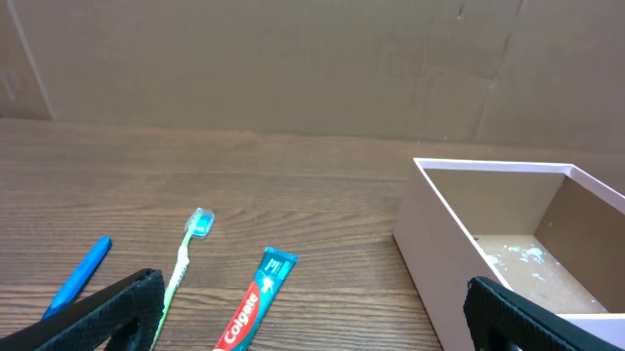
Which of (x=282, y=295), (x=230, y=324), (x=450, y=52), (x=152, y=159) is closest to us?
(x=230, y=324)

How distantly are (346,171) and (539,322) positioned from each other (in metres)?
0.438

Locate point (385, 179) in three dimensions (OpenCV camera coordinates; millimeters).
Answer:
(111, 5, 491)

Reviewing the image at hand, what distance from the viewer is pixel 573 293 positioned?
31.7 cm

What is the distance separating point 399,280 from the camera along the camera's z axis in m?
0.317

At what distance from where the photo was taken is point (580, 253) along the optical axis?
0.328 m

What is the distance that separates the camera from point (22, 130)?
0.541 metres

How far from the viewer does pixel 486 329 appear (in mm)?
84

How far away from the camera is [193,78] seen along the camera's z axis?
21.82 inches

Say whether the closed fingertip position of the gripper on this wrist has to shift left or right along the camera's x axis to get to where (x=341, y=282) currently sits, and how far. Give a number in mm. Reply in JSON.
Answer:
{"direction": "right", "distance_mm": 28}

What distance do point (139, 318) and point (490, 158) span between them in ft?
2.081

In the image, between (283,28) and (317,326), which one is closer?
(317,326)

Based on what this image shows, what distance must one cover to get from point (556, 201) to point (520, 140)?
0.339 meters

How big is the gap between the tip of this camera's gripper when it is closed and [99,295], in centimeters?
5.4

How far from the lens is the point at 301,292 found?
0.972 feet

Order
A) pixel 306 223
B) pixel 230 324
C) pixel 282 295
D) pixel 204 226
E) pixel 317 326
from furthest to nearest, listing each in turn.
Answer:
pixel 306 223
pixel 204 226
pixel 282 295
pixel 317 326
pixel 230 324

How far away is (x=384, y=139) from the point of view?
62.4cm

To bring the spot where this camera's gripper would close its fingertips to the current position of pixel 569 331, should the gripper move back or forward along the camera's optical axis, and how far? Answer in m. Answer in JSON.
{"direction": "back", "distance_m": 0.033}

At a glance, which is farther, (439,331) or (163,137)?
(163,137)

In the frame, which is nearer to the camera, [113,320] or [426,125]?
[113,320]

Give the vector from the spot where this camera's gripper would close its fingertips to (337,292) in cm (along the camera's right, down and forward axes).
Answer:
(2.3, 7.6, 20.4)

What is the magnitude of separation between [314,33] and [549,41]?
1.341 ft

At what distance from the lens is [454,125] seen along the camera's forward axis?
624 millimetres

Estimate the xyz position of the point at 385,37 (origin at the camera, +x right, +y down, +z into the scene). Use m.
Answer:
(0.120, -0.234, 0.532)

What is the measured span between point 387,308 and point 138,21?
0.551m

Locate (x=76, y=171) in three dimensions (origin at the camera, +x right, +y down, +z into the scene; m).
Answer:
(-0.334, -0.008, 0.443)

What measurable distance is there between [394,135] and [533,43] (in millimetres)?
282
